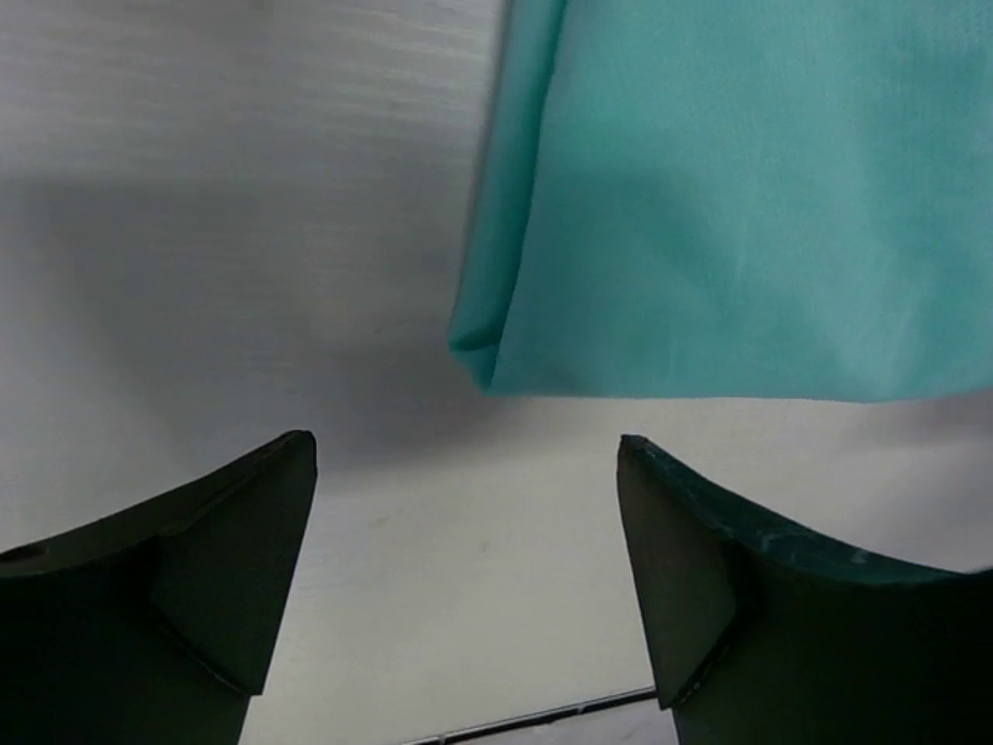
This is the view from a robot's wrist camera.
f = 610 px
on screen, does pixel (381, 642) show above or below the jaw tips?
below
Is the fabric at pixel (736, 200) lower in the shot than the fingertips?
no
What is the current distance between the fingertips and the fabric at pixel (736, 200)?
0.083 m
